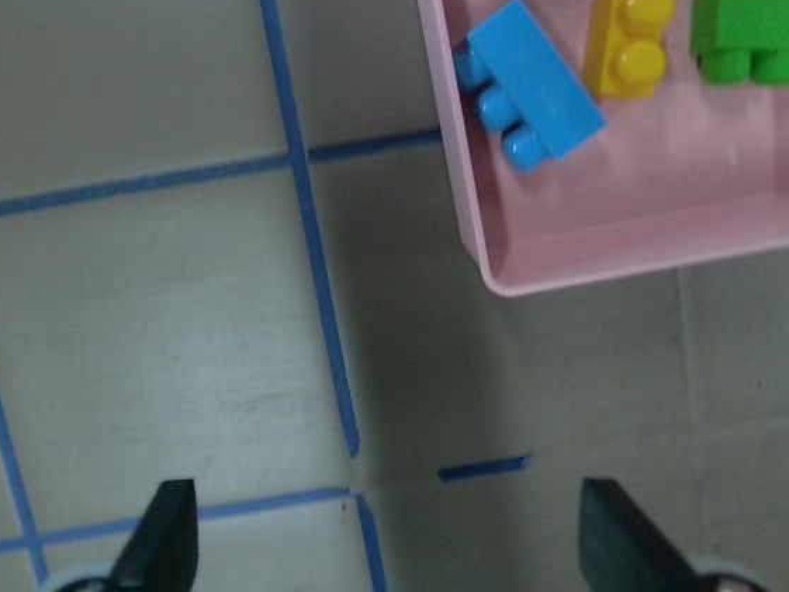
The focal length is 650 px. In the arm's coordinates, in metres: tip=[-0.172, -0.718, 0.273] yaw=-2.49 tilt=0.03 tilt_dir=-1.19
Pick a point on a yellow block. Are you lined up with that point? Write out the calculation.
Yellow block: at (630, 16)
Spot straight below the gripper: (360, 308)
Error right in the image ≈ 0.158 m
Error up in the image ≈ 0.176 m
Image right, in the arm's axes = (cos(yaw), sin(yaw)) = (cos(-2.49), sin(-2.49)) = (-0.795, -0.606)
Image up, in the arm's axes = (-sin(yaw), cos(yaw)) = (0.606, -0.795)
Move = error right · image right + error up · image up = 0.158 · (-0.795, -0.606) + 0.176 · (0.606, -0.795) = (-0.019, -0.236) m
New position = tip + move = (-0.172, -0.718) + (-0.019, -0.236) = (-0.191, -0.954) m
Distance to move = √((-0.019)² + (-0.236)²) = 0.237 m
Lined up (within 0.02 m)? 0.237 ≥ 0.02, so no
